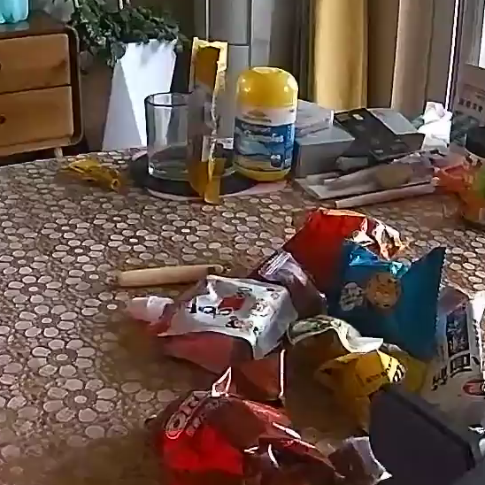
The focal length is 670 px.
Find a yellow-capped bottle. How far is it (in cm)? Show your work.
Location: (263, 127)
Endpoints: (263, 180), (267, 66)
Apparent span = sqrt((267 - 263)^2 + (180 - 66)^2) = 114 px
Physical span: about 11.5 cm
Distance = focal length * physical span / apparent span = 670 * 11.5 / 114 = 67.6 cm
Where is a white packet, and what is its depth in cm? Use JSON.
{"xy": [235, 316], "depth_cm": 40.3}
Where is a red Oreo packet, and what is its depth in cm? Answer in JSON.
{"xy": [226, 469], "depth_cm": 28.4}
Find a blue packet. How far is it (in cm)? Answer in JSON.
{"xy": [384, 293], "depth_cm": 38.4}
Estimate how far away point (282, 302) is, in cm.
42.7
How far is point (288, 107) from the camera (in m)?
0.64
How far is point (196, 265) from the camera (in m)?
0.50
